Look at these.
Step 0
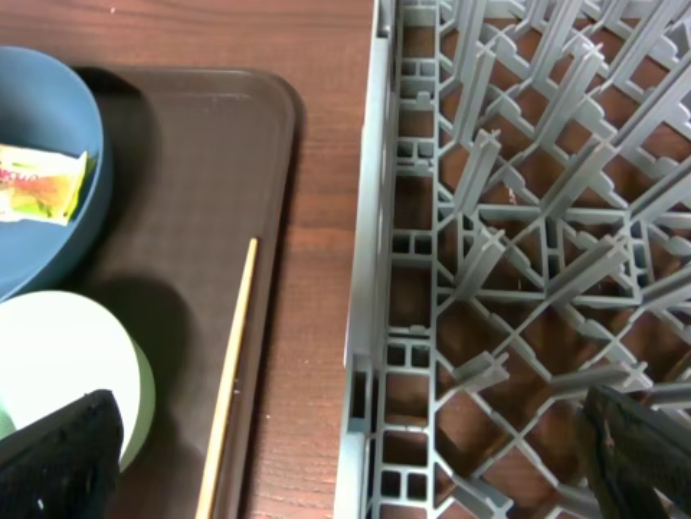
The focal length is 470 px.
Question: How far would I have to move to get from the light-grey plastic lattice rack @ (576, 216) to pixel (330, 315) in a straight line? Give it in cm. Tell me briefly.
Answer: They're about 16 cm apart.

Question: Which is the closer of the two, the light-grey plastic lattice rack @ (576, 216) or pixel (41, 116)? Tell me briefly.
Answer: That's the light-grey plastic lattice rack @ (576, 216).

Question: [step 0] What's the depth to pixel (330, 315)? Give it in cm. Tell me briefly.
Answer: Approximately 29 cm.

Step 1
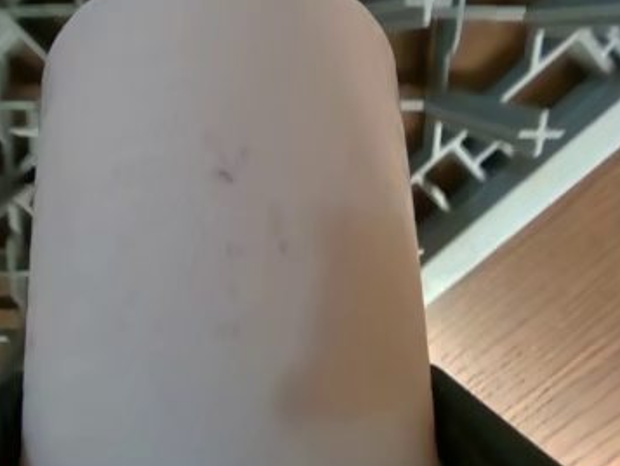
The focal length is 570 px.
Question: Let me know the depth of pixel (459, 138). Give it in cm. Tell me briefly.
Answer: Close to 26 cm.

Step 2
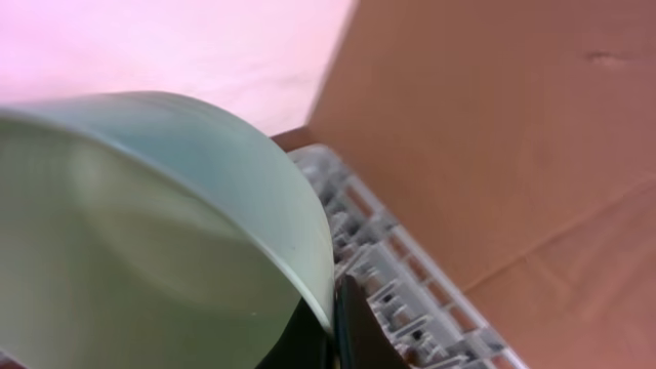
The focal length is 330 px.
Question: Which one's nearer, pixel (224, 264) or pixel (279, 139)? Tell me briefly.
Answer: That would be pixel (224, 264).

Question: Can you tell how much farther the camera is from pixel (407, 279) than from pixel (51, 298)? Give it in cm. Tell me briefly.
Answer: Roughly 33 cm.

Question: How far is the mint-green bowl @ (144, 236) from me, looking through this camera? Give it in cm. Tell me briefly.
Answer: About 14 cm from the camera.

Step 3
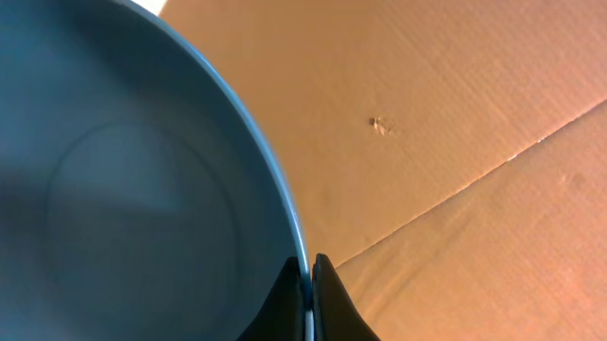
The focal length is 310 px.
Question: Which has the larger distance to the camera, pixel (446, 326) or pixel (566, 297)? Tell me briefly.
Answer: Pixel (446, 326), by depth.

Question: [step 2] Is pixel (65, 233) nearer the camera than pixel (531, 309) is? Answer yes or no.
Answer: Yes

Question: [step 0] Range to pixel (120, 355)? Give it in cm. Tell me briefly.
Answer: About 25 cm.

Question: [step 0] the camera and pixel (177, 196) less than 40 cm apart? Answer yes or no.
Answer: Yes

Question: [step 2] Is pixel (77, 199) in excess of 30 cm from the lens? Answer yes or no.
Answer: No

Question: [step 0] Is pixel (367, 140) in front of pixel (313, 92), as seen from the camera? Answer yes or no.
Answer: Yes

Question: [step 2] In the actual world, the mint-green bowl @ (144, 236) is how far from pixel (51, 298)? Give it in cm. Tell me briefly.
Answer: roughly 4 cm

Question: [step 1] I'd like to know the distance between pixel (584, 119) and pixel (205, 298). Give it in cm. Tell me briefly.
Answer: ~25 cm

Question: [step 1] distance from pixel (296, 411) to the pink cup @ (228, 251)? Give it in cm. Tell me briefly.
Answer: Around 2 cm, point to point.

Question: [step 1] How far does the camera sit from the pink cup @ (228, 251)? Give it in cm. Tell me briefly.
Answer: I'd say 7 cm.

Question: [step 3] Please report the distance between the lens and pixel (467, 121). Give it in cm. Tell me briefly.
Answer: It's roughly 31 cm from the lens.

